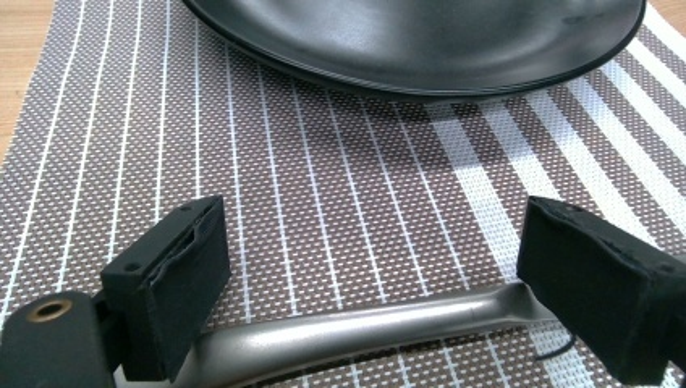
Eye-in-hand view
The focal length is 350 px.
So how far is the surface at (491, 136) from the surface at (486, 189)? (in inches)
1.0
In terms of distance from the camera, does the surface at (486, 189) exceed the surface at (246, 67)?
Nope
Out of the surface at (353, 49) and the surface at (610, 348), which one is the farther away?
surface at (353, 49)
Distance of the surface at (491, 136) from camera < 8 inches?
Yep
Straight-line distance, the surface at (610, 348) to the surface at (353, 49)? (in inches)
5.2
